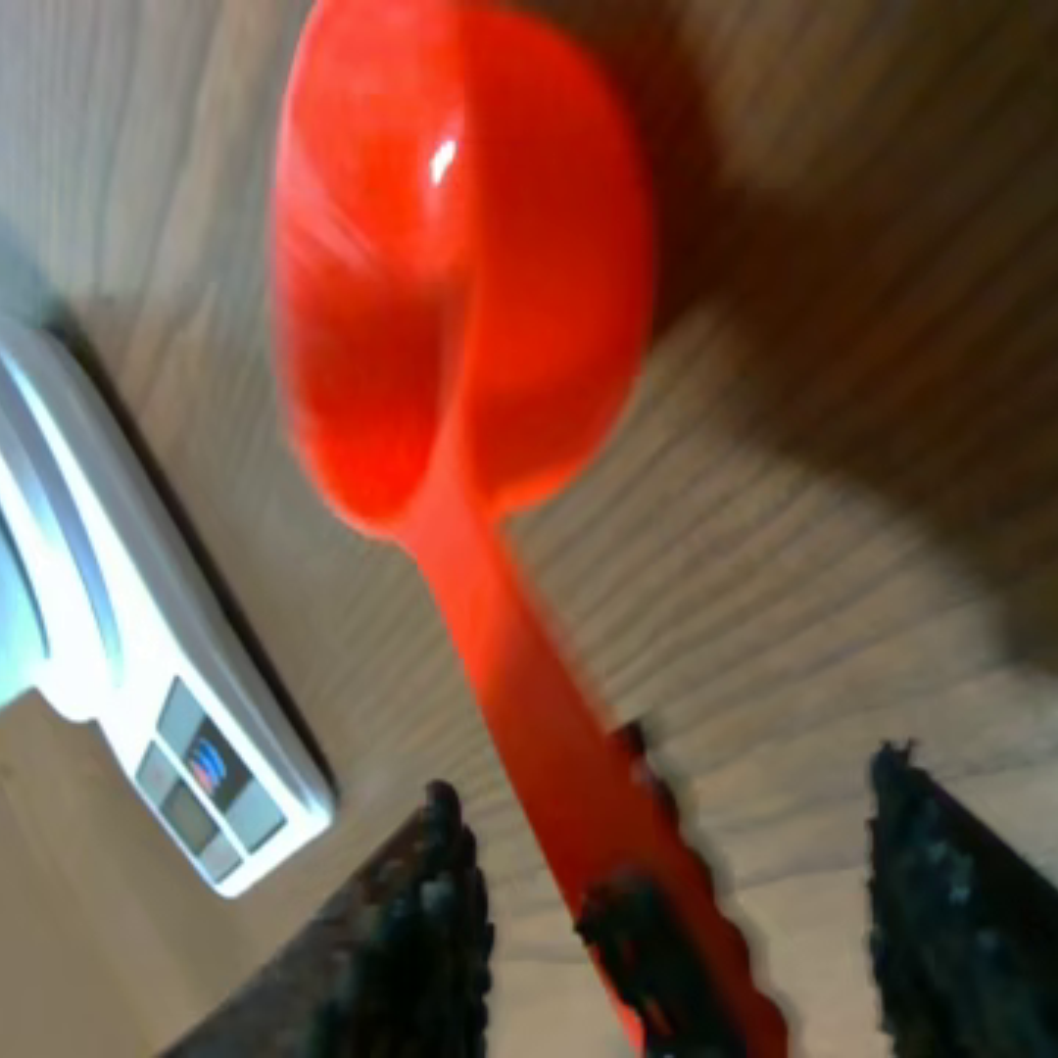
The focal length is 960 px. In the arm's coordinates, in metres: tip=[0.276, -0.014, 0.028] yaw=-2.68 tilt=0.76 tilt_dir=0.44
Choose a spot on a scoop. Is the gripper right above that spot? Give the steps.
Scoop: at (412, 295)
Spot straight below the gripper: (882, 690)
Gap right in the image ≈ -0.056 m
Gap up in the image ≈ 0.048 m
Image right, in the arm's axes = (cos(yaw), sin(yaw)) = (cos(-2.68), sin(-2.68)) = (-0.895, -0.445)
Image up, in the arm's axes = (-sin(yaw), cos(yaw)) = (0.445, -0.895)
Move = gap right * image right + gap up * image up = -0.056 * (-0.895, -0.445) + 0.048 * (0.445, -0.895) = (0.071, -0.018) m
New position = tip + move = (0.276, -0.014) + (0.071, -0.018) = (0.347, -0.032) m
Distance to move = sqrt(0.071^2 + (-0.018)^2) = 0.073 m
Lined up (within 0.02 m)? 0.073 >= 0.02, so no
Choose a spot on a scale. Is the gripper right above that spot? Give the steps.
Scale: at (10, 574)
Spot straight below the gripper: (882, 690)
Gap right in the image ≈ -0.274 m
Gap up in the image ≈ -0.062 m (as if seen from straight overhead; perspective puts the point's pixel above the landing spot)
Image right, in the arm's axes = (cos(yaw), sin(yaw)) = (cos(-2.68), sin(-2.68)) = (-0.895, -0.445)
Image up, in the arm's axes = (-sin(yaw), cos(yaw)) = (0.445, -0.895)
Move = gap right * image right + gap up * image up = -0.274 * (-0.895, -0.445) + (-0.062) * (0.445, -0.895) = (0.218, 0.177) m
New position = tip + move = (0.276, -0.014) + (0.218, 0.177) = (0.494, 0.163) m
Distance to move = sqrt(0.218^2 + 0.177^2) = 0.281 m
Lined up (within 0.02 m)? 0.281 >= 0.02, so no
